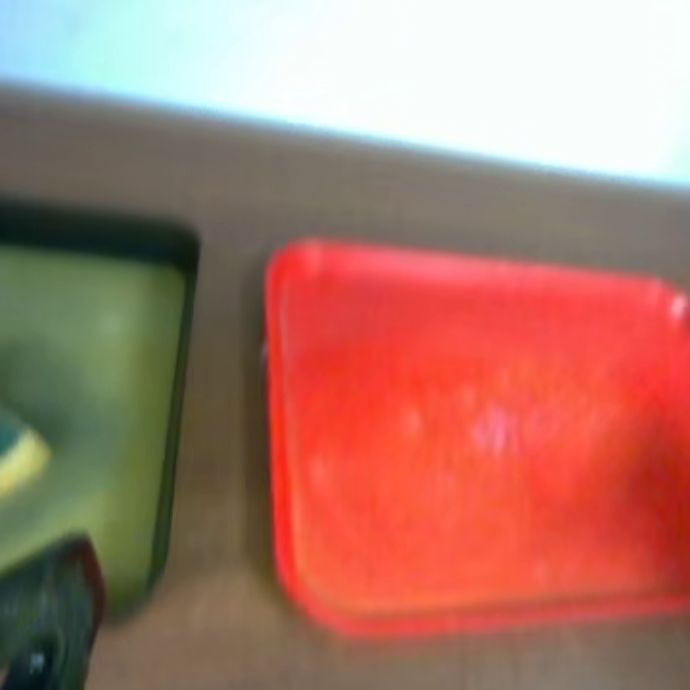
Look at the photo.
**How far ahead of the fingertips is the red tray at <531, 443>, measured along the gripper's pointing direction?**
29.3 cm

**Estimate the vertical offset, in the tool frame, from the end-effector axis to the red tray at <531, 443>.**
down: 18.2 cm

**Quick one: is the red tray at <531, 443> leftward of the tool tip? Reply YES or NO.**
NO

